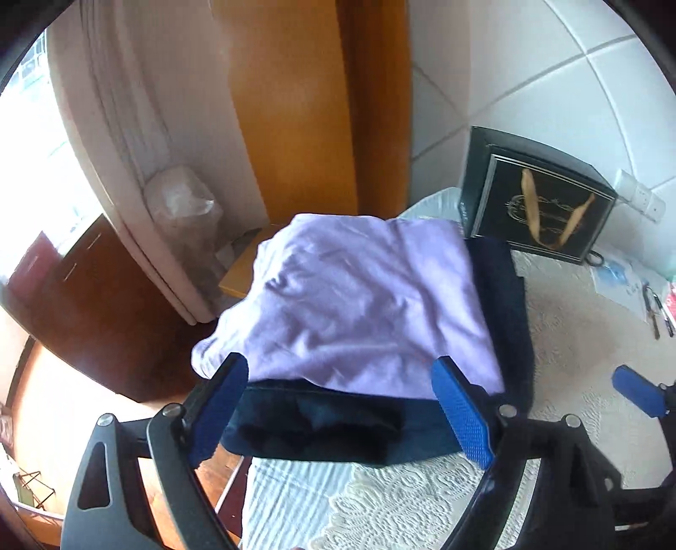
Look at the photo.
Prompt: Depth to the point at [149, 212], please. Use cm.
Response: 68.8

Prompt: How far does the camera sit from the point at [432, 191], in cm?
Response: 67.2

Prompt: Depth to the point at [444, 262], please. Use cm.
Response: 22.5

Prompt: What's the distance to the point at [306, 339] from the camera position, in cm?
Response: 19.3

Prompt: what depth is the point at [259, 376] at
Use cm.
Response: 17.7

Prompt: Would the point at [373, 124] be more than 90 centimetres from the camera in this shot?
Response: no

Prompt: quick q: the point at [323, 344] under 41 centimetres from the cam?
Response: yes

